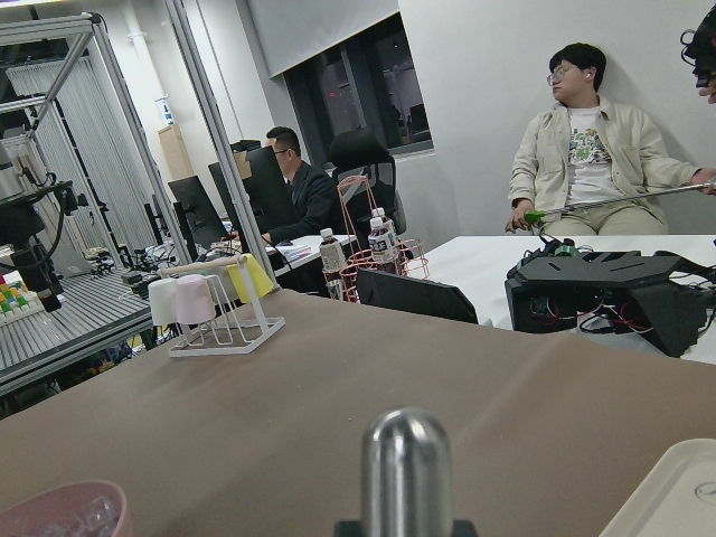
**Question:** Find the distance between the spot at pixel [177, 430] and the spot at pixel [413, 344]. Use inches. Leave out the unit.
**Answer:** 15.0

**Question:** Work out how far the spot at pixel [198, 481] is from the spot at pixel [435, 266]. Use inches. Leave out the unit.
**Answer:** 38.7

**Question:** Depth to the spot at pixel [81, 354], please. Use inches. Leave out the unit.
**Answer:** 63.7

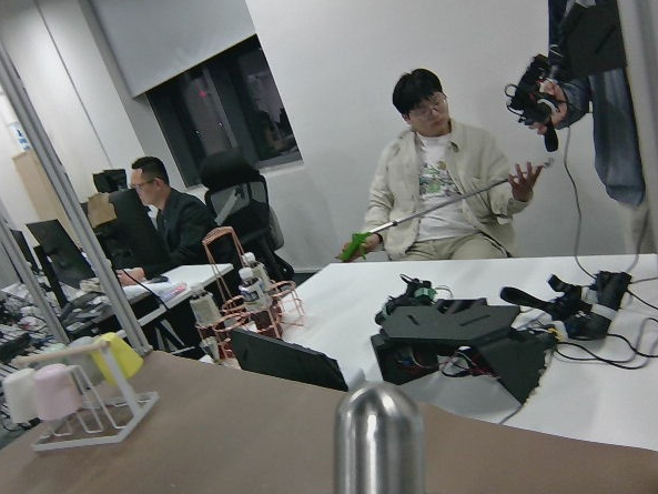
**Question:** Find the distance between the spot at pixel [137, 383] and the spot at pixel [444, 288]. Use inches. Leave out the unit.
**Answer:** 27.7

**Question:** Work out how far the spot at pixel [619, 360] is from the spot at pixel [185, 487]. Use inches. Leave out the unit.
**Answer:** 26.7

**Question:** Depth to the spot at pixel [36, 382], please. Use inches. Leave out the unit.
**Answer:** 37.1

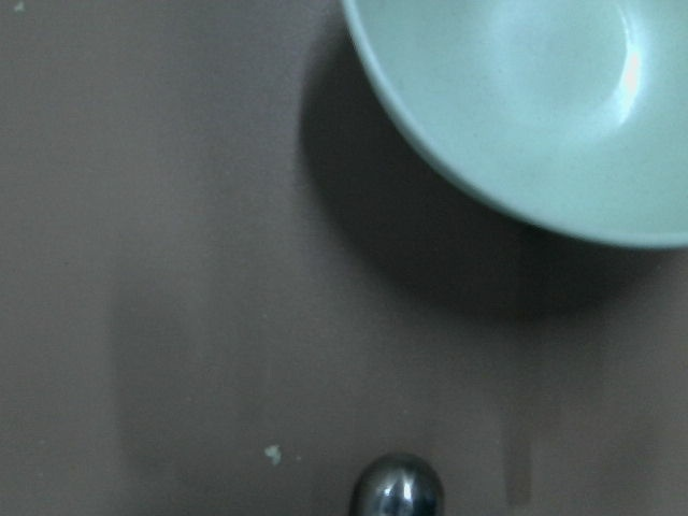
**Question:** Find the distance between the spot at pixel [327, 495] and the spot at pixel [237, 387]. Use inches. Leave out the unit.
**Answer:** 1.7

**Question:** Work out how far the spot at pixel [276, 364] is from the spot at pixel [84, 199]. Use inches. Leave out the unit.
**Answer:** 3.1

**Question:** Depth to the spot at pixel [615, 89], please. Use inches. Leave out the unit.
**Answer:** 6.1

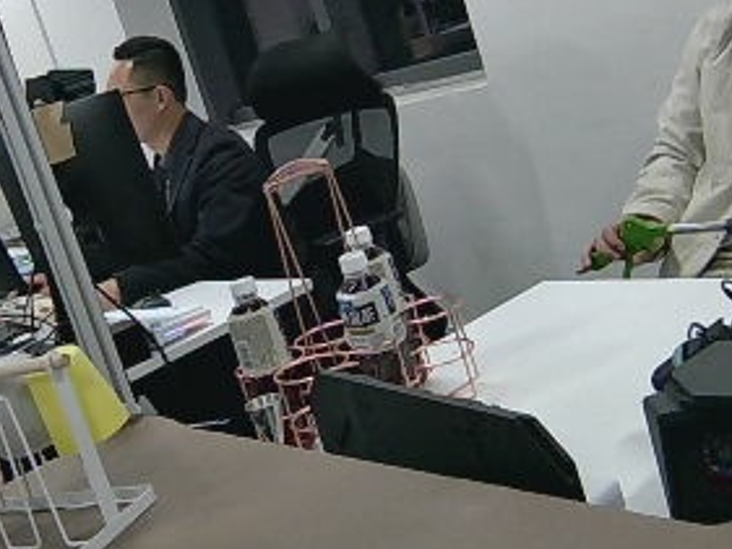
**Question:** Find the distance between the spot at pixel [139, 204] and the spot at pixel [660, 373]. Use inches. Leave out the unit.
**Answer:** 50.6

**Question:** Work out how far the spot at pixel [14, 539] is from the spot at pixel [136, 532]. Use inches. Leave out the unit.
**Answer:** 5.8

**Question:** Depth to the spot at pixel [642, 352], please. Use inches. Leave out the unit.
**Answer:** 55.2

